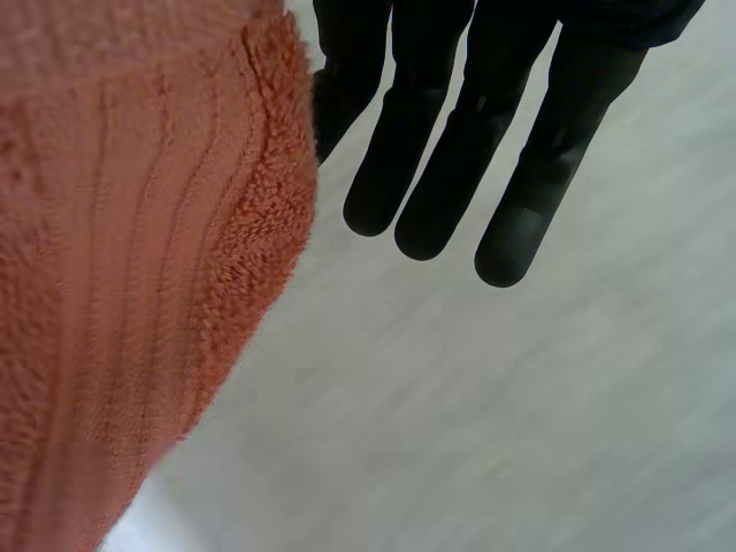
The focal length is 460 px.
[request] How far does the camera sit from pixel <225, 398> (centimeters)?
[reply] 57.5 cm
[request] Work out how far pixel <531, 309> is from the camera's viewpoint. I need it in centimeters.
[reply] 55.6 cm
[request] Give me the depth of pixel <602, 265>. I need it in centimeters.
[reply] 55.3 cm
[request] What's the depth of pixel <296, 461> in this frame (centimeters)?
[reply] 56.4 cm
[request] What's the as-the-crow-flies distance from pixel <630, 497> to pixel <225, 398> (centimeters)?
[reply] 50.8 cm
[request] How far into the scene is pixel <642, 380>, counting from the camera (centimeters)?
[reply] 54.3 cm
